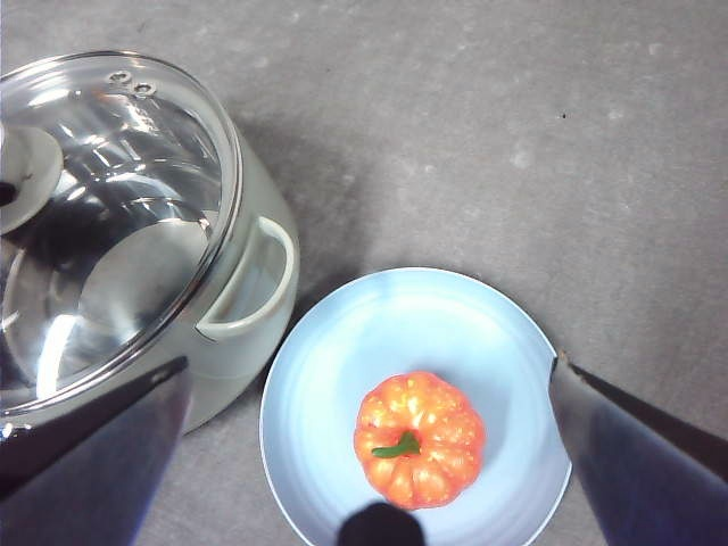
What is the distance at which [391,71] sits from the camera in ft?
1.581

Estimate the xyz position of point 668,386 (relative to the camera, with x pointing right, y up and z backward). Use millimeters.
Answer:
(191, -75, -334)

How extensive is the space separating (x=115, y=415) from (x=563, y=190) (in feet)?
1.238

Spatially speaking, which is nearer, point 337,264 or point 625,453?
point 625,453

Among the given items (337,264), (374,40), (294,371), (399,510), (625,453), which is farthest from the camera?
(374,40)

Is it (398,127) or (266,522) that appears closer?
(266,522)

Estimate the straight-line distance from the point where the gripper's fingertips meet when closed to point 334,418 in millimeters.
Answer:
234

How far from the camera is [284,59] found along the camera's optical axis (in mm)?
508

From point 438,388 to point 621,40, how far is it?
0.365 metres

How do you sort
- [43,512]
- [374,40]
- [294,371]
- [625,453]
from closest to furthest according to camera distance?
1. [43,512]
2. [625,453]
3. [294,371]
4. [374,40]

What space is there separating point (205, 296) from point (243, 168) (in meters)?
0.077

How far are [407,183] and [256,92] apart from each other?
0.184 metres

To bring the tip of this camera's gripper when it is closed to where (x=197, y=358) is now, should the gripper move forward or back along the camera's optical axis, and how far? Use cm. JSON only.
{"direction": "forward", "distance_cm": 14.8}

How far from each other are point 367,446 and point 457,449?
5.0cm

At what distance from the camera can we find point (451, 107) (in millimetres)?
454

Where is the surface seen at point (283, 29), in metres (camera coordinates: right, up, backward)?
(-0.091, 0.248, -0.527)

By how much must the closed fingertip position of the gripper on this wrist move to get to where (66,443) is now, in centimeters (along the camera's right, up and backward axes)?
(-5.0, -0.2, 4.9)

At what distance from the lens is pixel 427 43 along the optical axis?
49.0cm

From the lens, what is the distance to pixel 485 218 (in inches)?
15.89

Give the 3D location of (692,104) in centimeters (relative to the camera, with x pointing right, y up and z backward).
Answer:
(26.0, 13.6, -41.9)

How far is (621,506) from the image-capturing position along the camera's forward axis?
0.102 m

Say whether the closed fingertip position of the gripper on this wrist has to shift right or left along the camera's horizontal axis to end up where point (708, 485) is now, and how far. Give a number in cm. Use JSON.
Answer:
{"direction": "right", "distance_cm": 5.2}

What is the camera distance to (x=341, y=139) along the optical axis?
45.6 centimetres

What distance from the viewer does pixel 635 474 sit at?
0.097m

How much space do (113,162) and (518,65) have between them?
13.75 inches

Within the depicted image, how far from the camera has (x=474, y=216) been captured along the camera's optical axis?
0.406 metres

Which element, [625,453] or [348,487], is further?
[348,487]
